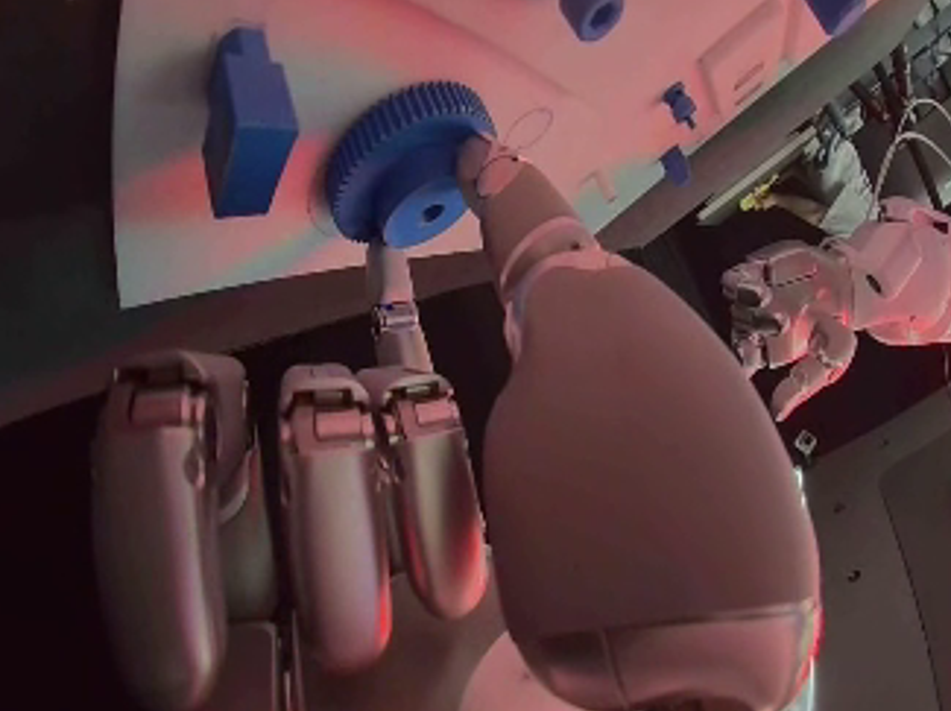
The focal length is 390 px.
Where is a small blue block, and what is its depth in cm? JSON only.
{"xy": [253, 130], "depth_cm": 5.6}
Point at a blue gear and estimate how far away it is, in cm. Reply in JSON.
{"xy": [387, 179], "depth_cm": 11.8}
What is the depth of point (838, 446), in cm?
218.6
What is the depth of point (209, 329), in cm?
15.1
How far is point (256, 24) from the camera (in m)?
0.063
